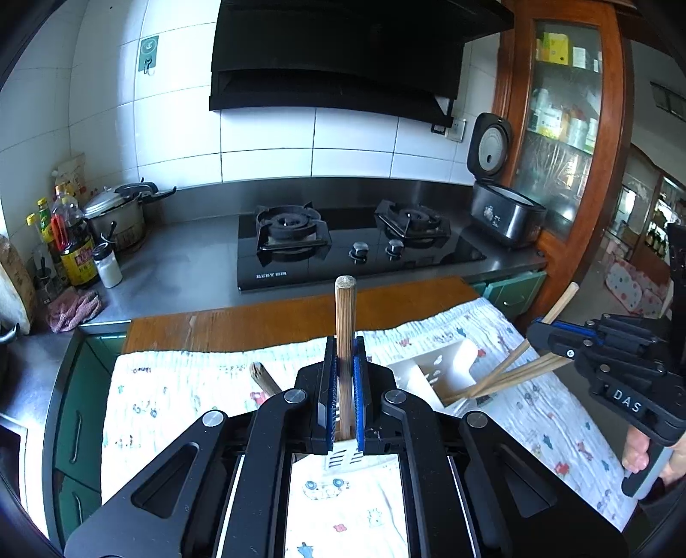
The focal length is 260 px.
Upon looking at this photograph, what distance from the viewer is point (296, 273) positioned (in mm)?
618

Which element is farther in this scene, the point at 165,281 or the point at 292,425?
the point at 165,281

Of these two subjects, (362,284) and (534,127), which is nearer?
(362,284)

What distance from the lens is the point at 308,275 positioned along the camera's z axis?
0.62m

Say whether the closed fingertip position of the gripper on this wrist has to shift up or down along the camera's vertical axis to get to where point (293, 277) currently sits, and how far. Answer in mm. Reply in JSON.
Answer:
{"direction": "up", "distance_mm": 36}

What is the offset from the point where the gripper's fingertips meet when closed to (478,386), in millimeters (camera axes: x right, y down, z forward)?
(137, 79, 103)

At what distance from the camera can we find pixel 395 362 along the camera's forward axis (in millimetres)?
242

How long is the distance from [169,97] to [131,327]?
0.73 meters

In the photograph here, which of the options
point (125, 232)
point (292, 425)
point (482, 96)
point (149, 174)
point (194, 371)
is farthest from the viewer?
point (482, 96)

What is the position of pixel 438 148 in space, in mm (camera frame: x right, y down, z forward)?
(405, -568, 1017)

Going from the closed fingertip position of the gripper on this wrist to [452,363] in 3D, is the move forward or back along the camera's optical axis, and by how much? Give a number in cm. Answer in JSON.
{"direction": "forward", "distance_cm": 15.0}

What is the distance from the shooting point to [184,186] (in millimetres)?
775

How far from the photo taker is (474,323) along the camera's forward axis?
19.79 inches

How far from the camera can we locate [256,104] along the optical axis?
0.66 metres

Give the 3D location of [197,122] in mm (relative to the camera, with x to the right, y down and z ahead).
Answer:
(-498, -518, 667)

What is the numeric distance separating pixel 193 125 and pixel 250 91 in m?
0.23

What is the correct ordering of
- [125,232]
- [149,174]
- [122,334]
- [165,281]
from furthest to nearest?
[149,174] → [125,232] → [165,281] → [122,334]

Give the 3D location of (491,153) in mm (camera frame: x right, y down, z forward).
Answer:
(625, -535, 922)

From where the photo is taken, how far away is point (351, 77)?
0.70 meters

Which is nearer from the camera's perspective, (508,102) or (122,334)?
(122,334)

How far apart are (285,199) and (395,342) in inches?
27.30

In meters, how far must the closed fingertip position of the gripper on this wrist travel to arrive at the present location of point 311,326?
0.35

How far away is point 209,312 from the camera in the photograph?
467 millimetres

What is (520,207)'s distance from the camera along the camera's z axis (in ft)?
2.57

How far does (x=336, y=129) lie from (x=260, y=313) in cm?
72.0

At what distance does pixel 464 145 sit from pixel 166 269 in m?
1.27

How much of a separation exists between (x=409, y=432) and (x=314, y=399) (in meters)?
0.03
